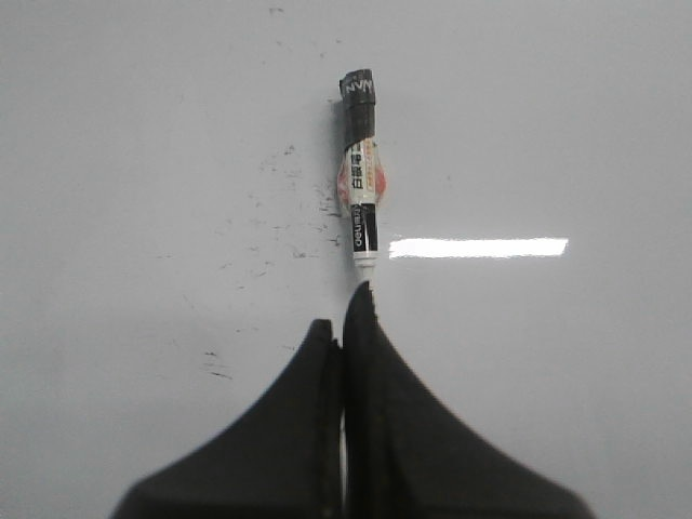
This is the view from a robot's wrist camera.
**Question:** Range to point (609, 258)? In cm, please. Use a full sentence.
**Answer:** The depth at point (609, 258) is 32.7 cm.

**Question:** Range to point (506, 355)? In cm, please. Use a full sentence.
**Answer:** The depth at point (506, 355) is 32.2 cm.

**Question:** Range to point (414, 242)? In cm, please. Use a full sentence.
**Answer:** The depth at point (414, 242) is 32.9 cm.

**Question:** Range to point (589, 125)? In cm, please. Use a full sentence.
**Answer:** The depth at point (589, 125) is 33.4 cm.

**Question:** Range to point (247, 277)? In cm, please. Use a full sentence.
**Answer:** The depth at point (247, 277) is 32.9 cm.

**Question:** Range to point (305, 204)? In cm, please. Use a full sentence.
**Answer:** The depth at point (305, 204) is 33.2 cm.

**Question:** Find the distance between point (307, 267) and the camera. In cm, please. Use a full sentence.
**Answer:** Seen from the camera, point (307, 267) lies at a depth of 32.8 cm.

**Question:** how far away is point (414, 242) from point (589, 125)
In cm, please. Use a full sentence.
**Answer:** The distance separating point (589, 125) and point (414, 242) is roughly 13.2 cm.

